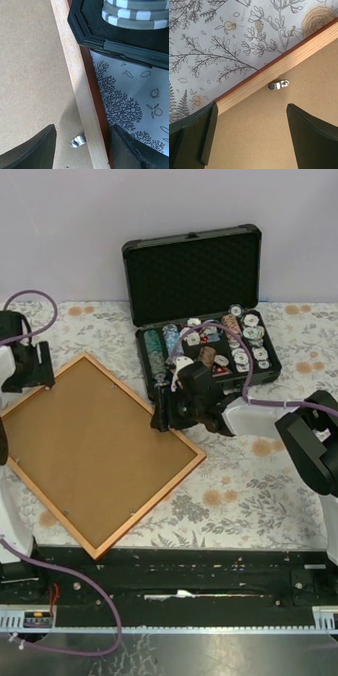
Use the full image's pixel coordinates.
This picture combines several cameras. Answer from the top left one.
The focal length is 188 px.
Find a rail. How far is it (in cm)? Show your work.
Position in the image: (78, 82)
Edge pixels: (77, 105), (101, 99)
Apparent size = √((101 − 77)² + (105 − 99)²) = 25 px
Real size ≈ 2.0 cm
Depth = focal length × real size ÷ apparent size = 188 × 2.0 ÷ 25 = 15.0 cm
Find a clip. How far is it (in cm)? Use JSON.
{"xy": [78, 140], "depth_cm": 15.5}
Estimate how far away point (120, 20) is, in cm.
8.4
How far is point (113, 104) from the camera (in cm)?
15.1
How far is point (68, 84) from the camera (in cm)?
15.7
